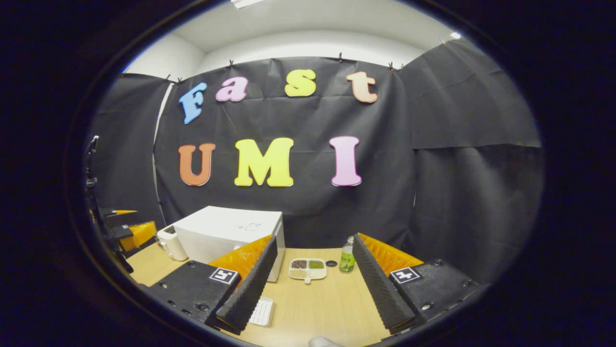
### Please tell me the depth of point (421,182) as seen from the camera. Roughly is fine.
740mm

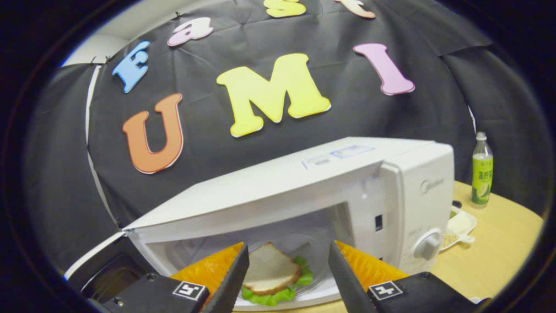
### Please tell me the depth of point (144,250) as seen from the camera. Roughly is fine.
139mm

